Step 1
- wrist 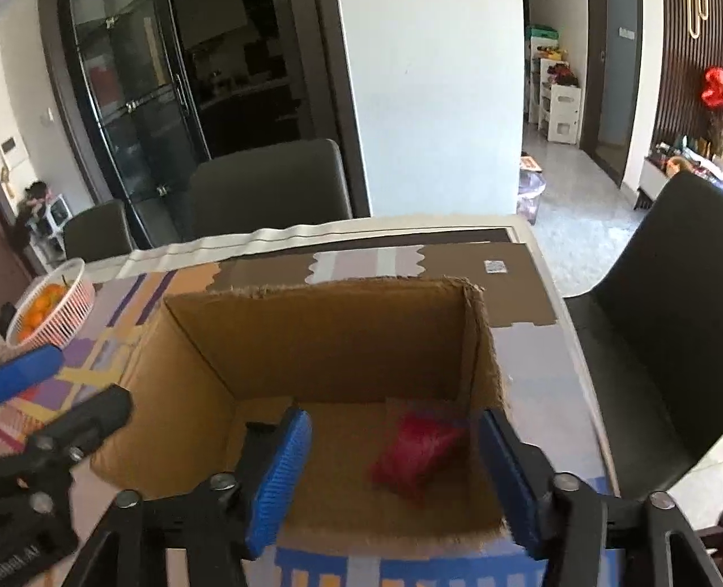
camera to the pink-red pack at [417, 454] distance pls approx. 0.237m
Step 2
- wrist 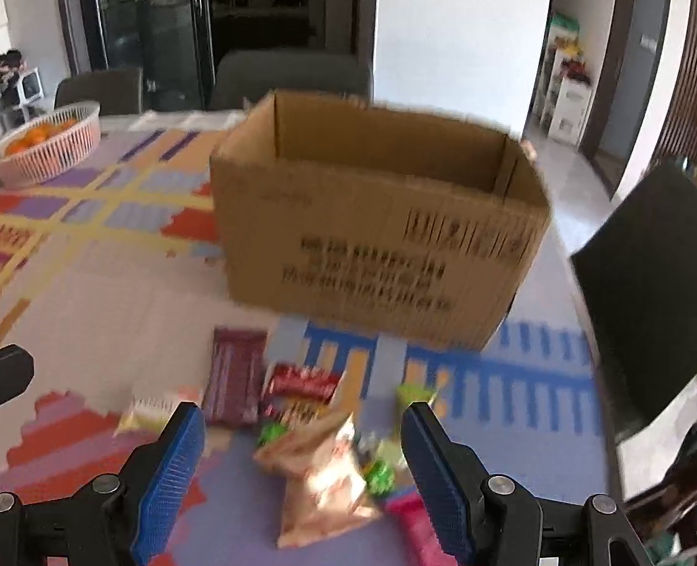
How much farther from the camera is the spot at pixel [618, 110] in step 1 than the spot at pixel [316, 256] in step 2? 1.837m
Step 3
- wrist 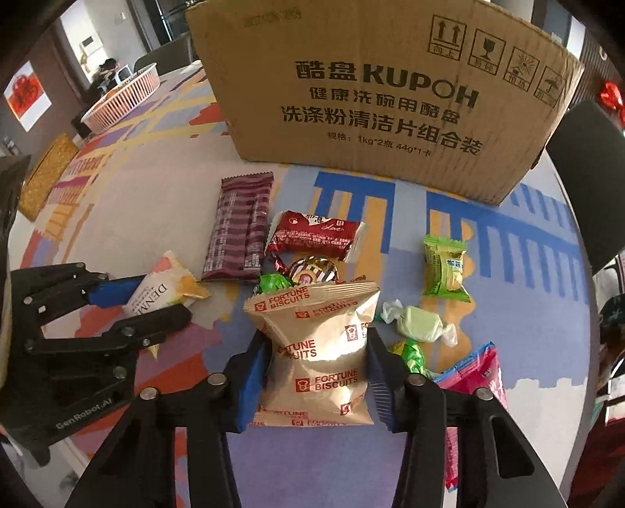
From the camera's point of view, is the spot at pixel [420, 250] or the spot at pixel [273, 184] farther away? the spot at pixel [273, 184]
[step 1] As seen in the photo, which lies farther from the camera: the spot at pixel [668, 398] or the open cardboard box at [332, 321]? the spot at pixel [668, 398]
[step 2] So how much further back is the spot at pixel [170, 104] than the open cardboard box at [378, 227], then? approx. 1.414m
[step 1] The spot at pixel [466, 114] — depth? approx. 1.094m
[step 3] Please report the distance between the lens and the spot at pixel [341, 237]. approx. 0.139m
